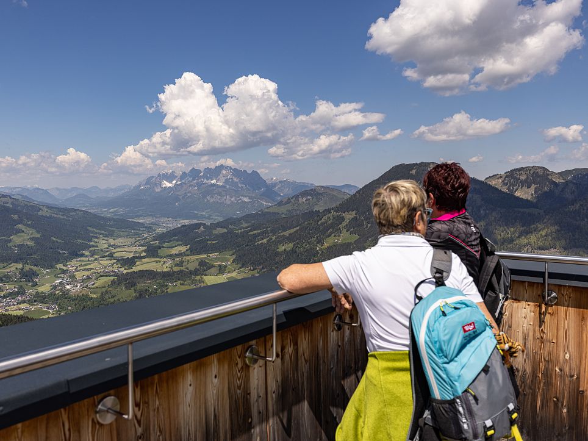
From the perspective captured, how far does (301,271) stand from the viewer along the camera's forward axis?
71.9 inches

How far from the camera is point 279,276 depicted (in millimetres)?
1890

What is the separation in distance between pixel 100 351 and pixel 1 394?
29 cm

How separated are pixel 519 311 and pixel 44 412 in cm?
333

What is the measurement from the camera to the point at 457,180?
224 cm

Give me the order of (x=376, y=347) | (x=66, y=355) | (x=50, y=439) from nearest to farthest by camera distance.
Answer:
(x=66, y=355) < (x=50, y=439) < (x=376, y=347)

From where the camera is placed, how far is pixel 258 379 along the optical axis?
7.16ft

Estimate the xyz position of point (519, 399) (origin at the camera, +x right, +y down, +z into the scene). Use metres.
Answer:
(1.87, 1.49, 3.38)

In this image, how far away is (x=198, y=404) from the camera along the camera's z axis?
189 centimetres

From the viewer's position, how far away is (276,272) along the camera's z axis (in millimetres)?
3168

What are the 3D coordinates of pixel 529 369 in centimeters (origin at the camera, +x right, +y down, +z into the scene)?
(193, 123, 333)

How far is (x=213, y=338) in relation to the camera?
1.81 metres

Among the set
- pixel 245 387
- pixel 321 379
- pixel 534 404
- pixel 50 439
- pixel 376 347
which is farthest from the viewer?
pixel 534 404

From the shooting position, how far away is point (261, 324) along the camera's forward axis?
203cm

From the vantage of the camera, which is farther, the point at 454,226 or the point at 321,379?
the point at 321,379

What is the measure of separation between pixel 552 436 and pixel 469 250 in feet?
7.40

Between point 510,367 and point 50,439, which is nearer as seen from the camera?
point 50,439

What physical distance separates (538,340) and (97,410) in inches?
127

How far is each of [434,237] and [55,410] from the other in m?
1.81

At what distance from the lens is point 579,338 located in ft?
10.1

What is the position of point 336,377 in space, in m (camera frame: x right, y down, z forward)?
(0.28, 1.03, 2.67)

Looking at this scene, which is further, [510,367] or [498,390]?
[510,367]

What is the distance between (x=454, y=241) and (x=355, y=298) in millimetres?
728
